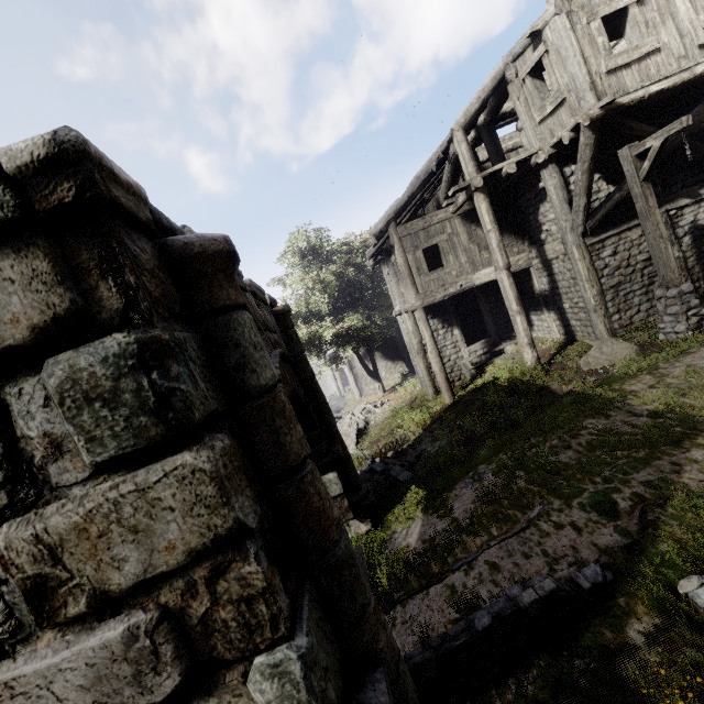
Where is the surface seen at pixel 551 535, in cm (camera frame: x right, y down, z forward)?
(280, 257, 494)

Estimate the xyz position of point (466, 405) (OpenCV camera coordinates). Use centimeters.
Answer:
(399, 185, 1223)

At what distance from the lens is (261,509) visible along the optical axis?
2.23 meters

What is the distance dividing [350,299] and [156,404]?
23945 millimetres

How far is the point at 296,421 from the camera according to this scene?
2758 millimetres

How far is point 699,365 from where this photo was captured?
22.3ft

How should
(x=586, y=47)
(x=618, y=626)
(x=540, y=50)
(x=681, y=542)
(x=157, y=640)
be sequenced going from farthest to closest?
(x=540, y=50), (x=586, y=47), (x=681, y=542), (x=618, y=626), (x=157, y=640)

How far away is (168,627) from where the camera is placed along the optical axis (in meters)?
1.83

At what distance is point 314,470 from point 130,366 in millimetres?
1574

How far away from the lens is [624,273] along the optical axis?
10.7 m

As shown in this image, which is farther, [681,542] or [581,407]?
[581,407]

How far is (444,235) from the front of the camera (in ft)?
44.0

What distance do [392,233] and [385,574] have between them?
36.9 ft

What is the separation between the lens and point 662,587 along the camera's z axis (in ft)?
12.0

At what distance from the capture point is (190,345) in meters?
2.14

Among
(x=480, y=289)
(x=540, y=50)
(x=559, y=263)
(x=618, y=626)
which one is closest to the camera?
(x=618, y=626)

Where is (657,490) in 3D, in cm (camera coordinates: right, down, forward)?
(390, 176, 450)

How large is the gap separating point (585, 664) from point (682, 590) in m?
1.23

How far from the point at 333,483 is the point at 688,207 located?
1307cm

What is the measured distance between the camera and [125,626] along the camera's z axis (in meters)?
1.79

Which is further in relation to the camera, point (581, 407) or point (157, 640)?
point (581, 407)

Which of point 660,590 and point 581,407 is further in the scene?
point 581,407

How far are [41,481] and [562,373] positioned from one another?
11.0 m
